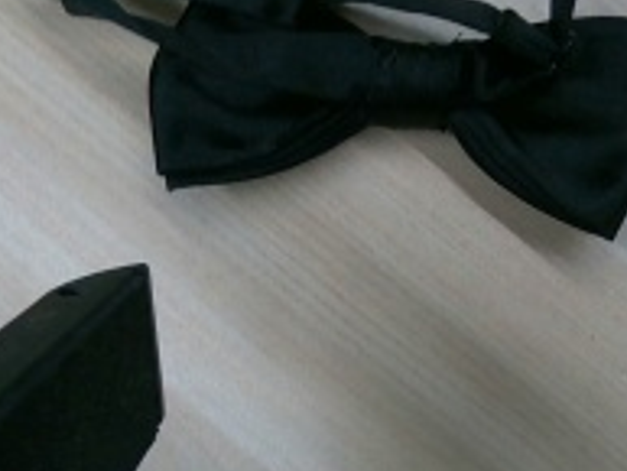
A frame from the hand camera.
Depth to pixel column 196, row 258, please.
Options: 31.9 centimeters | 15.4 centimeters
-> 15.4 centimeters
Please report the distance between the lens and pixel column 508, row 404.
Options: 14.3 centimeters | 25.7 centimeters | 7.9 centimeters | 4.4 centimeters
-> 14.3 centimeters
Need depth of pixel column 294, row 303 from the camera.
Options: 7.6 centimeters | 15.1 centimeters | 58.7 centimeters | 29.7 centimeters
-> 15.1 centimeters
Less than 10 centimeters between the lens and pixel column 141, row 73?
Options: Yes | No
-> No
Need the closer of pixel column 89, row 423 and pixel column 453, row 125 to the camera.
Options: pixel column 89, row 423 | pixel column 453, row 125
-> pixel column 89, row 423
